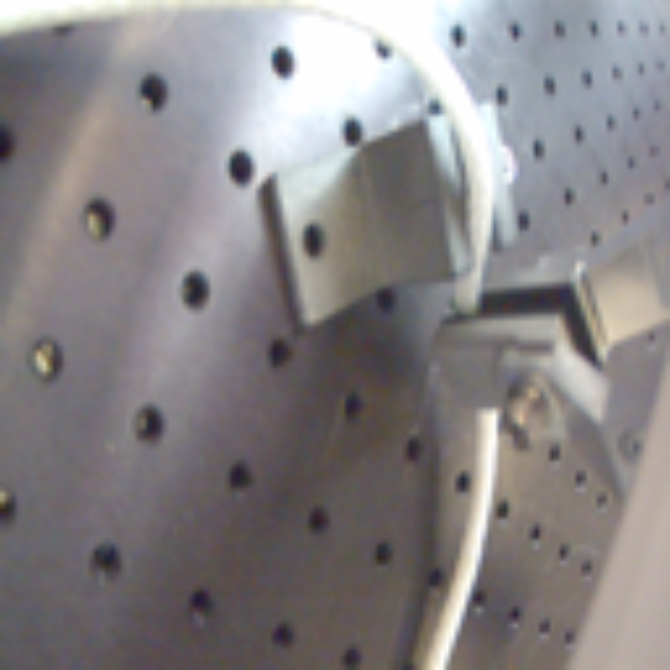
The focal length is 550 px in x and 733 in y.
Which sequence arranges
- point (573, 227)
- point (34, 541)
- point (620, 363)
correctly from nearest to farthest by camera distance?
point (34, 541) < point (573, 227) < point (620, 363)

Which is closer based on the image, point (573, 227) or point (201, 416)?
point (201, 416)

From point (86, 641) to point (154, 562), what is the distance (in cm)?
2.1

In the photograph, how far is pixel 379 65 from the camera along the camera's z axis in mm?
146

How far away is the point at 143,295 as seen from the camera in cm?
11.1

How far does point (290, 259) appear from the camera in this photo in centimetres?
12.9

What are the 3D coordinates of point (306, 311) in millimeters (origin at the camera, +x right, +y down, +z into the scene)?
(-8, -5, 130)

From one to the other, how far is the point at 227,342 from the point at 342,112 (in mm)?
55

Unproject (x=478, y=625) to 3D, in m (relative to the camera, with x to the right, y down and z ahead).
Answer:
(0.048, 0.075, 0.178)

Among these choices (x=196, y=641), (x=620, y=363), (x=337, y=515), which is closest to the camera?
(x=196, y=641)

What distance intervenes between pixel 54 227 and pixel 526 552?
0.572 ft

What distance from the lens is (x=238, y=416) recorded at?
124 millimetres

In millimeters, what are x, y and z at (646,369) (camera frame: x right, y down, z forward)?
(157, 12, 253)

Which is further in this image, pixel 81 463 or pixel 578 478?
pixel 578 478

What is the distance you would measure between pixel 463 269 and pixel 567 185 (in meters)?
0.103

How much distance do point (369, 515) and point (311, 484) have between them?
0.068 ft

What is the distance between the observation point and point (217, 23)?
11.8 cm

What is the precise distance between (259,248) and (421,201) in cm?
3.9

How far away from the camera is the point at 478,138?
12.0 cm

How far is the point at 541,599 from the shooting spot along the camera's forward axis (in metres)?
0.200

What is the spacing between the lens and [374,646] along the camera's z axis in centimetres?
15.0

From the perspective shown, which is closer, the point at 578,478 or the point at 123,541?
the point at 123,541

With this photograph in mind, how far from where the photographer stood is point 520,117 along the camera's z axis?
184mm
